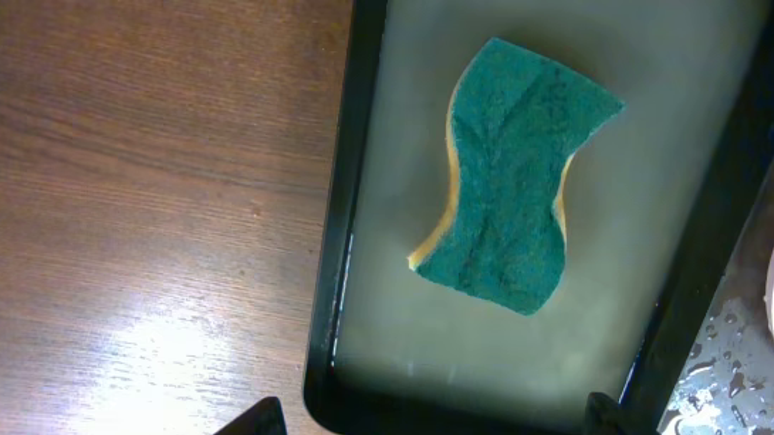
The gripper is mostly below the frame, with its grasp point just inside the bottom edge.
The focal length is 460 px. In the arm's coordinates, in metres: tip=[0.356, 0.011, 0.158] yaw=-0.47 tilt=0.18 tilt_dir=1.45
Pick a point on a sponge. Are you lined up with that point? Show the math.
Sponge: at (529, 108)
Going straight down, the gripper lands at: (453, 249)
Error right in the image ~ 0.032 m
Error up in the image ~ 0.065 m
Image right, in the arm's axes = (cos(yaw), sin(yaw)) = (cos(-0.47), sin(-0.47)) = (0.892, -0.453)
Image up, in the arm's axes = (-sin(yaw), cos(yaw)) = (0.453, 0.892)
Move = error right * image right + error up * image up = 0.032 * (0.892, -0.453) + 0.065 * (0.453, 0.892) = (0.058, 0.043) m
Target = tip + move = (0.356, 0.011) + (0.058, 0.043) = (0.414, 0.054) m
Length of the move = sqrt(0.058**2 + 0.043**2) = 0.072 m
Lined up (within 0.02 m)? 0.072 >= 0.02, so no
